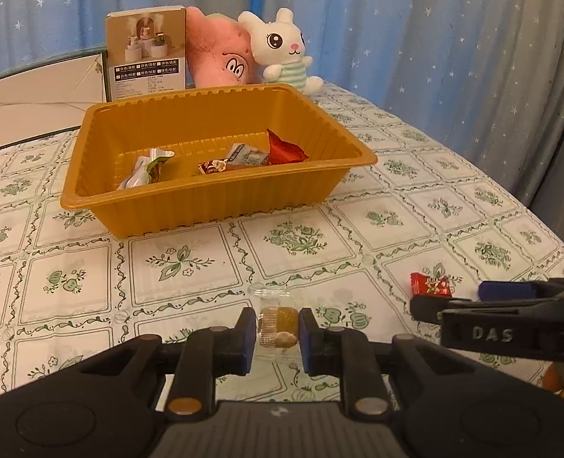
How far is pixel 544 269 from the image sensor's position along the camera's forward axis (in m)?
0.278

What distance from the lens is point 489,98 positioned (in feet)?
2.962

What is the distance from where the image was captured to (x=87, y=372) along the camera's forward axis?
67mm

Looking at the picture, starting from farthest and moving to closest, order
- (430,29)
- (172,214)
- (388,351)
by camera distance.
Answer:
(430,29) > (172,214) > (388,351)

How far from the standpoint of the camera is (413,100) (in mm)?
862

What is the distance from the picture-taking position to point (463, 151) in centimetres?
106.0

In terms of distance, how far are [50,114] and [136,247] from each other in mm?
358

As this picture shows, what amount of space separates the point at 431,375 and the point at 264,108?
1.319 feet

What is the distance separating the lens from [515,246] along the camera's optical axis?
0.306 meters

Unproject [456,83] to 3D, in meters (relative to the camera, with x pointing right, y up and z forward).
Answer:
(0.580, 0.487, 0.866)

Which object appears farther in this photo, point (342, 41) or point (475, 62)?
point (475, 62)

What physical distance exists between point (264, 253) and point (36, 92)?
1.514 feet

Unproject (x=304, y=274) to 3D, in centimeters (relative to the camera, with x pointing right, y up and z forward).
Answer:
(1.7, -3.6, 24.9)

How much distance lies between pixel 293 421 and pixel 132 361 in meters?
0.047

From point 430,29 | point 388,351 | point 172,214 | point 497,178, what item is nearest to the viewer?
point 388,351

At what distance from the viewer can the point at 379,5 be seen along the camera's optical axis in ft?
2.251

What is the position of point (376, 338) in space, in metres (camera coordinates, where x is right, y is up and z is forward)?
(0.067, -0.076, 0.208)

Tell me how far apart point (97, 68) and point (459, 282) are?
55.9 centimetres

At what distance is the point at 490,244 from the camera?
0.302 m

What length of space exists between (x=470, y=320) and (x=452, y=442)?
10.7 cm

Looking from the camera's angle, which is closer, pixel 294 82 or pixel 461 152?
pixel 294 82

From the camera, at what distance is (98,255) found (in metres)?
0.239

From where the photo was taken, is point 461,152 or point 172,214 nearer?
point 172,214
